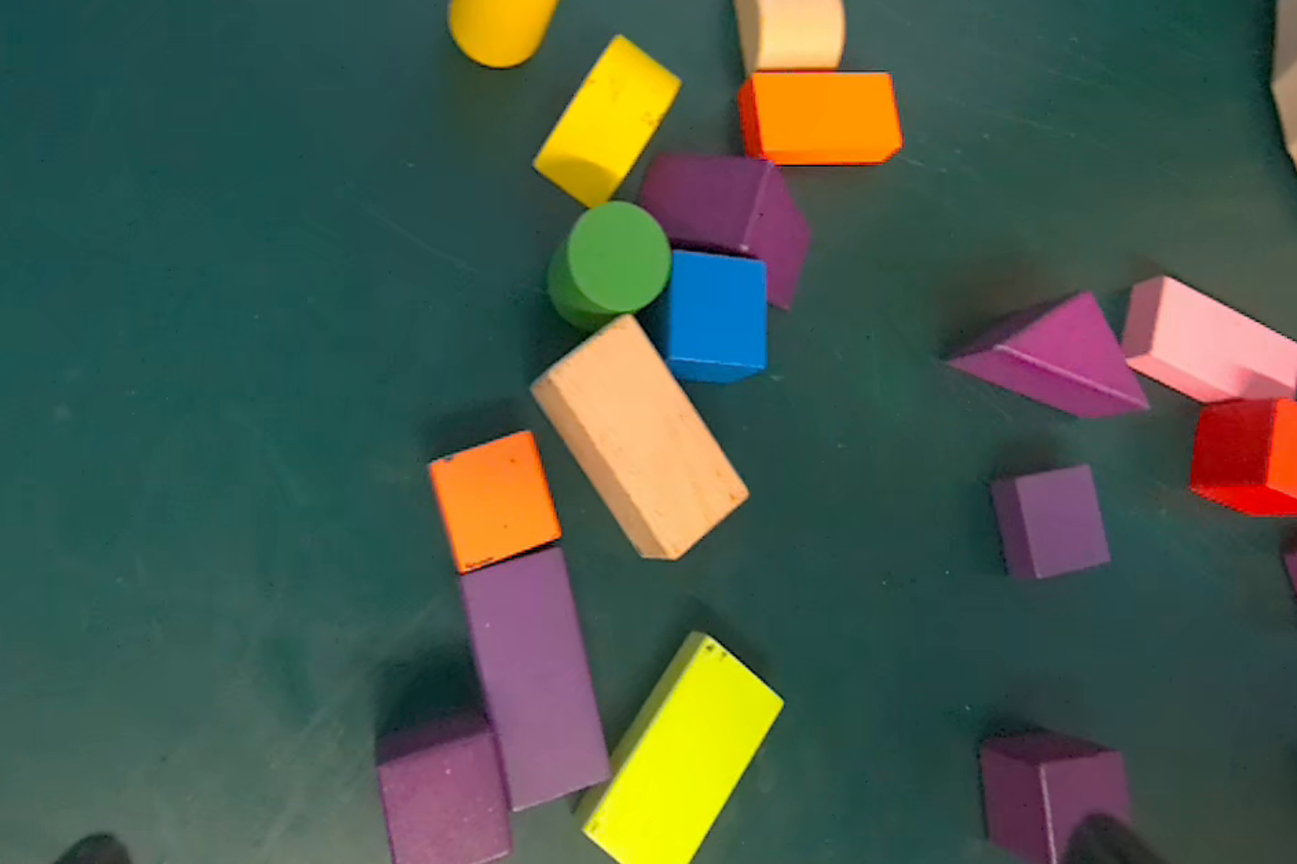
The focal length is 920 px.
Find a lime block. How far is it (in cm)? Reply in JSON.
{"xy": [678, 767], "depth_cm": 25.4}
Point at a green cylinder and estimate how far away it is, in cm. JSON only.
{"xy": [608, 262], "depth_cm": 25.6}
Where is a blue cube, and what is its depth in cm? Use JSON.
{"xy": [717, 314], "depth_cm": 26.2}
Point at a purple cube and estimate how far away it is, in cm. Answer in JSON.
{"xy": [440, 800], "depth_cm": 22.6}
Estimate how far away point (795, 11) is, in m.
0.297
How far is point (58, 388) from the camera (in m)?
0.247
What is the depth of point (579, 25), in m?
0.298
